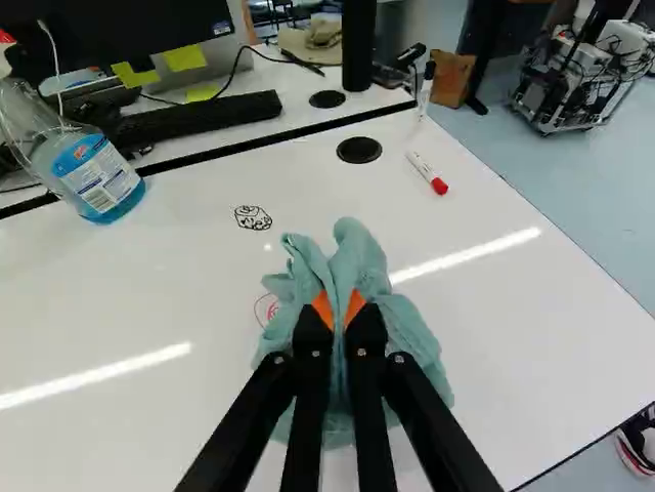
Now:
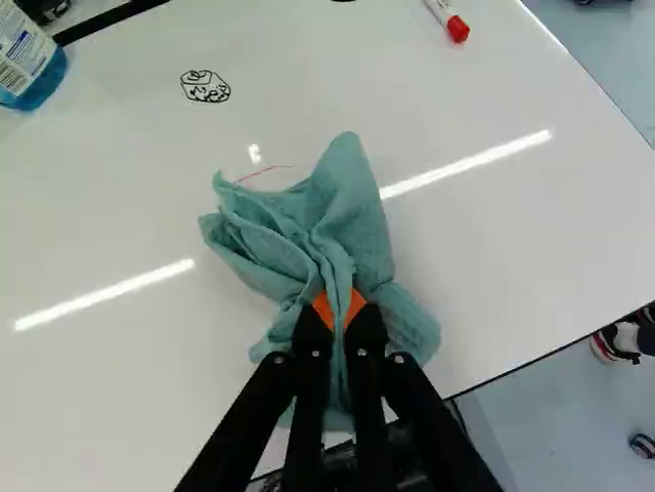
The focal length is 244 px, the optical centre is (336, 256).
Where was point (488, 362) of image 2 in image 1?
[499, 477]
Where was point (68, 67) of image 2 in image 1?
[144, 194]
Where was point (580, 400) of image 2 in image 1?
out of view
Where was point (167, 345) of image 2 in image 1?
[191, 449]
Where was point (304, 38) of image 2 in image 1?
[328, 187]
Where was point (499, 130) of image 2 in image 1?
[480, 259]
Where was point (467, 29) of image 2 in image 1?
[446, 186]
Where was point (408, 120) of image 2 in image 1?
[408, 249]
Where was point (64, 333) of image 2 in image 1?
[95, 429]
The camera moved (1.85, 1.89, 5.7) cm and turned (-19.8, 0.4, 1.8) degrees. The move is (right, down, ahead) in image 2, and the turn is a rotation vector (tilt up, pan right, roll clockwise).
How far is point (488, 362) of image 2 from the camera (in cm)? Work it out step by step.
Match in image 1: (499, 477)
Lens distortion: too large to triangulate
Depth ≈ 19.7 cm
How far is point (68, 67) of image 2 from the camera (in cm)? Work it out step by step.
Match in image 1: (144, 194)
Lens distortion: too large to triangulate
Depth ≈ 32.2 cm
